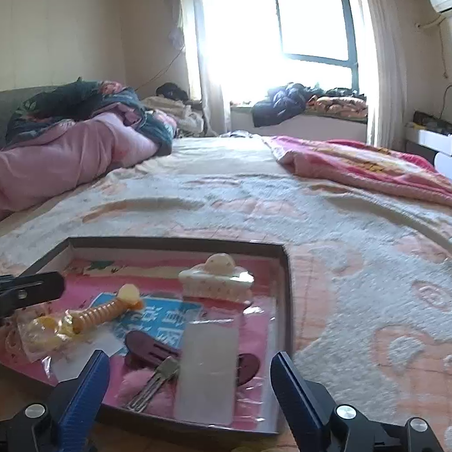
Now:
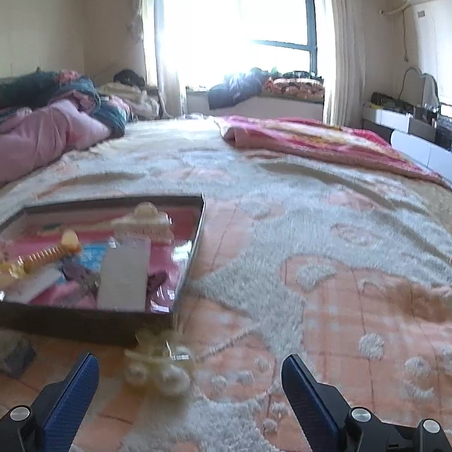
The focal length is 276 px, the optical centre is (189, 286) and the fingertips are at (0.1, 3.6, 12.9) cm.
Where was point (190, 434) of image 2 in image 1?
out of view
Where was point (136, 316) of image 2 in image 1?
[234, 434]
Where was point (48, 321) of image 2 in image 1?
[113, 415]
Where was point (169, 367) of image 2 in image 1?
out of view
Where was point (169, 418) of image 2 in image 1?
out of view
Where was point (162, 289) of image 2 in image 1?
[254, 381]
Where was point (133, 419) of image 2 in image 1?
out of view
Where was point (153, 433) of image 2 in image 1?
out of view
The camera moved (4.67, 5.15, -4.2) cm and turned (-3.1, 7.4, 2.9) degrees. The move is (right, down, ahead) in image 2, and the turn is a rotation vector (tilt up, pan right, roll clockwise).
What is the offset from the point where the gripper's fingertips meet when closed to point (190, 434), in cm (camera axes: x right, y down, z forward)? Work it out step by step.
Match in image 1: out of view, so can't triangulate
Estimated depth: about 14.2 cm
Right of the camera: about 0.0 cm
Down from the camera: about 8.5 cm
From the fingertips = (right, down, depth) - fingertips = (0.0, 8.5, 14.2) - (0.1, 3.6, 12.9) = (-0.1, 4.9, 1.3) cm
Is that point where the fingertips would close? no
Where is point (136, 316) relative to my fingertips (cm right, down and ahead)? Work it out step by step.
Match in image 1: (234, 434)
Lens distortion: too large to triangulate
Estimated depth: about 17.8 cm
Right of the camera = (x - centre x) * depth / focal length = (136 - 189) * 17.8 / 276 = -3.4 cm
Down from the camera = (y - centre y) * depth / focal length = (316 - 286) * 17.8 / 276 = 1.9 cm
From the fingertips = (right, down, depth) - fingertips = (-3.4, 1.9, 17.8) - (0.1, 3.6, 12.9) = (-3.5, -1.7, 4.9) cm
Is that point where the fingertips would close? no
